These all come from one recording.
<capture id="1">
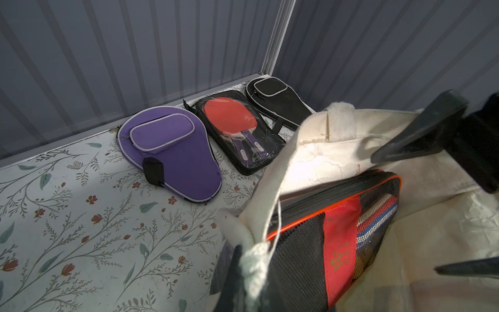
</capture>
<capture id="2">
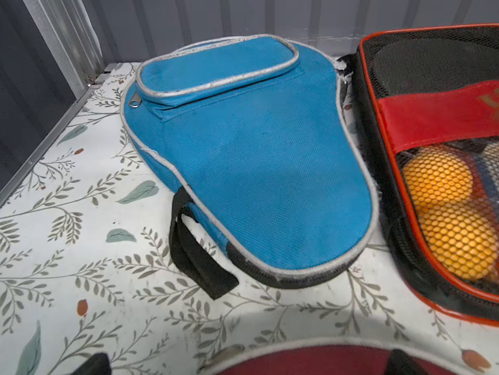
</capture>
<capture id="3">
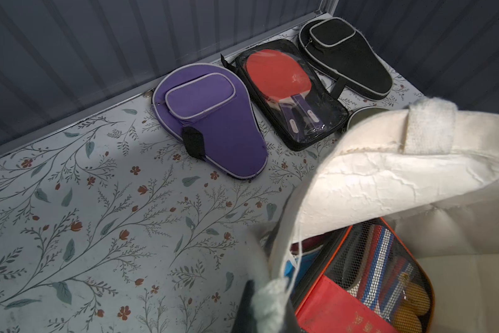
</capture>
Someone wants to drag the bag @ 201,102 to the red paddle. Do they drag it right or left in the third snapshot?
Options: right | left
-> right
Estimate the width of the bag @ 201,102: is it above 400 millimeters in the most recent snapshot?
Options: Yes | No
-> No
